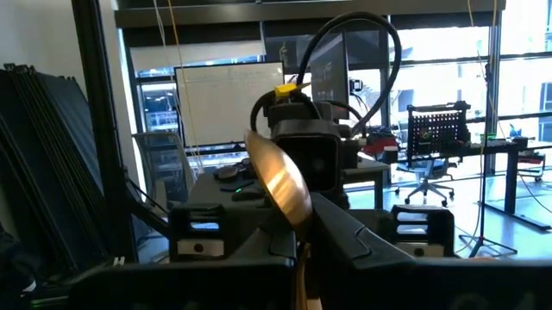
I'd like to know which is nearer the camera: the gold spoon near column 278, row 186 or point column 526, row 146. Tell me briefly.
Going with the gold spoon near column 278, row 186.
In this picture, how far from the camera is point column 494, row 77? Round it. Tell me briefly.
Around 3.6m.
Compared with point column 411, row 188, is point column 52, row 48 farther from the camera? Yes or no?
No
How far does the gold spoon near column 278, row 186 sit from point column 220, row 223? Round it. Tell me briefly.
Somewhere around 0.1m.
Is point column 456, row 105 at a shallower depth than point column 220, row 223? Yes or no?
No
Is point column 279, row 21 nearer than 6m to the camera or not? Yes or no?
Yes
